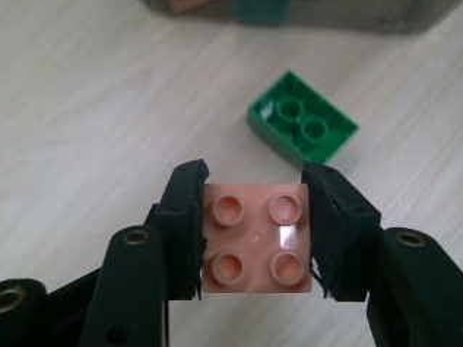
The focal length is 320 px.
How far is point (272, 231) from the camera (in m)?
0.095
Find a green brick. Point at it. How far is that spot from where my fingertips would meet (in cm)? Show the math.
Where the fingertips would meet: at (253, 193), depth ≈ 11.4 cm
Green brick: at (303, 118), depth ≈ 17.3 cm
Forward = object depth - fingertip depth = 17.3 - 11.4 = 5.9 cm
Right of the fingertips ≈ 3.2 cm
Down from the fingertips ≈ -3.7 cm
Straight-line distance = √(forward² + right² + down²) = √(5.9² + 3.2² + (-3.7)²) = 7.7 cm
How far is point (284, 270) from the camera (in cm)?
9.2
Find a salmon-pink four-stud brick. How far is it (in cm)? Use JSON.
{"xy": [257, 241], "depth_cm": 9.5}
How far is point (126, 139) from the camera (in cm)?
18.7
